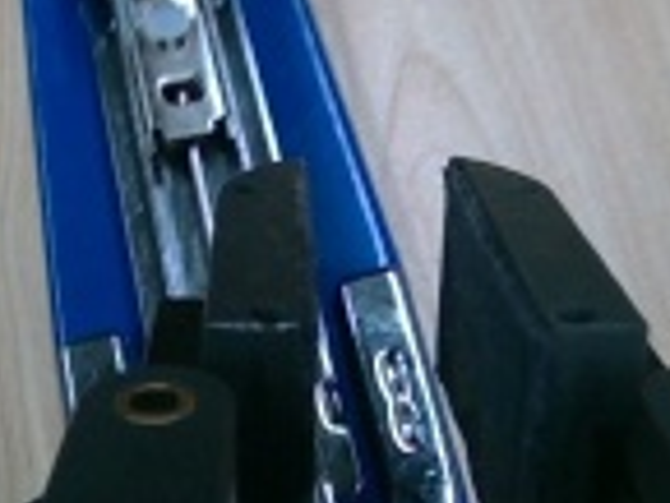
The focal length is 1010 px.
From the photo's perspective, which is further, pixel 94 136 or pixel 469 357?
pixel 94 136

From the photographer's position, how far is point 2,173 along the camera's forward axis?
6.93 inches

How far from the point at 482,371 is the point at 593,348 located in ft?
0.04

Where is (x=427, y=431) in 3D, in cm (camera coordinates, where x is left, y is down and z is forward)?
(-1.3, 2.6, 14.9)

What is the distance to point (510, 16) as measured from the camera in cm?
18.8

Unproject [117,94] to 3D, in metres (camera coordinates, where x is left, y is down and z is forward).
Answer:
(0.034, -0.025, 0.156)

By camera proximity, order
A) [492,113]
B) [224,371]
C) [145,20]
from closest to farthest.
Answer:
1. [224,371]
2. [145,20]
3. [492,113]

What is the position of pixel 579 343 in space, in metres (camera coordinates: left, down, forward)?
(-0.017, 0.007, 0.074)

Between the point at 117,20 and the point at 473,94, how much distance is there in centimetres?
6.6

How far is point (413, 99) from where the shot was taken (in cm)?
18.2

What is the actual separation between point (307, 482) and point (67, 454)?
2.1 centimetres

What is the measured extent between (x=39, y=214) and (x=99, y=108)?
0.02 meters

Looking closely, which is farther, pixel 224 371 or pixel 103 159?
pixel 103 159

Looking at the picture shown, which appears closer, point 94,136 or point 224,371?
point 224,371

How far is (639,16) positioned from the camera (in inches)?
7.42

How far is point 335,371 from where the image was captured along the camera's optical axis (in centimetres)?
15.2

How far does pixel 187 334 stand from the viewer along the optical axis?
86 millimetres

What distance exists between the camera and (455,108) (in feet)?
0.60

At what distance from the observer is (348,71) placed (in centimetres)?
18.4

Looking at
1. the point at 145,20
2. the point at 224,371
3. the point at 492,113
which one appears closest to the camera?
the point at 224,371

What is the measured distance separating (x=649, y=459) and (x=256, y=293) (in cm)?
3.1

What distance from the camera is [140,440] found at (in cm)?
6.6
